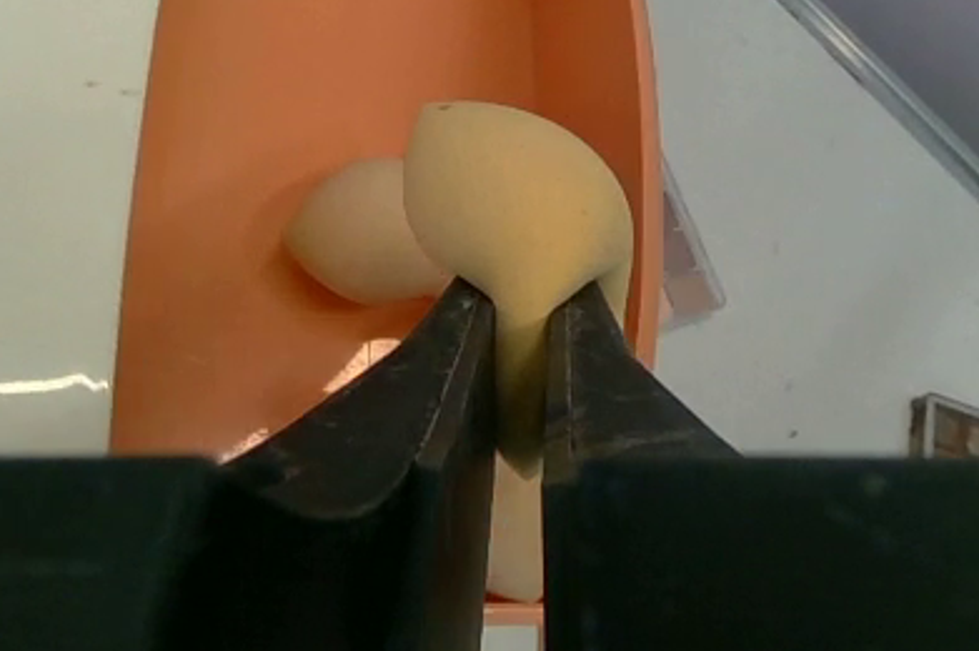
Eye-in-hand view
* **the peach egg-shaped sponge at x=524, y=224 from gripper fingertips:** 1.6 cm
